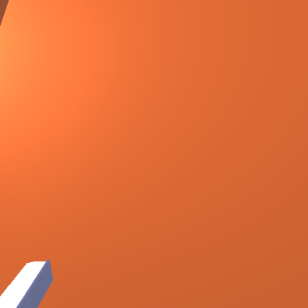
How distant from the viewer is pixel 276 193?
0.446 ft

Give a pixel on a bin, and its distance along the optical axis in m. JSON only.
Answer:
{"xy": [197, 139], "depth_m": 0.134}

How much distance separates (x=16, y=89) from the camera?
0.459 feet

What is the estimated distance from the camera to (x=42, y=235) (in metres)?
0.163

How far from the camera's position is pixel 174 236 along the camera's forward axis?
0.497 ft

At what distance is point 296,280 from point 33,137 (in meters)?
0.133

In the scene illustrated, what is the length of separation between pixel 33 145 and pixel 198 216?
2.99 inches

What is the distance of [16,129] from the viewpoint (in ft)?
0.479

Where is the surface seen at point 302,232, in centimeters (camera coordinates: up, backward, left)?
(-3.4, -14.0, -6.5)

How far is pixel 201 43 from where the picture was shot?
0.121 metres

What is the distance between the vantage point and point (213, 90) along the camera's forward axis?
0.126 m

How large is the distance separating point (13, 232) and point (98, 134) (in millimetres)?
65

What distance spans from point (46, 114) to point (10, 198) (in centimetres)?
4.4

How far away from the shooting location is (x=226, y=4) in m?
0.115

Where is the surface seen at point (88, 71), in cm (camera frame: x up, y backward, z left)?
(3.2, -13.2, 2.5)
